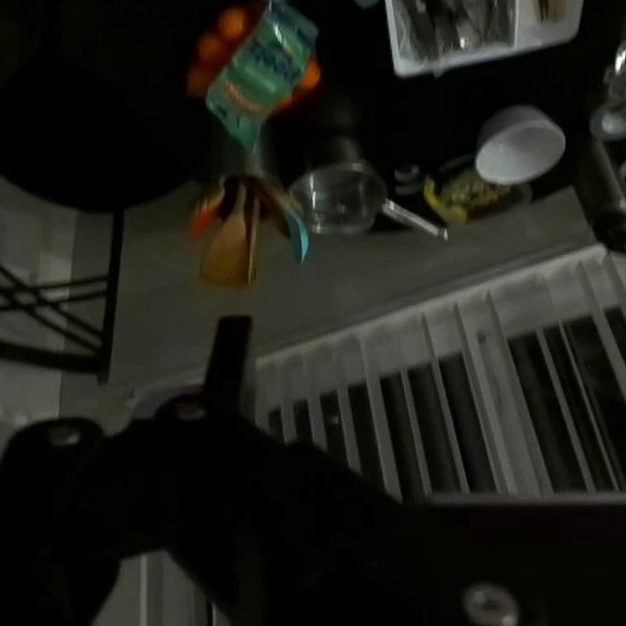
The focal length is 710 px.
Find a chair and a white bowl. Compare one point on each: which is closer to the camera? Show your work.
Chair: pixel (23, 288), depth: about 187.4 cm
White bowl: pixel (519, 145), depth: about 123.8 cm
Depths: 123.8 < 187.4
Answer: white bowl
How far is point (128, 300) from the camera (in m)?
2.035
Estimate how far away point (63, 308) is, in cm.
196.8
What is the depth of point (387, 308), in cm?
172.3
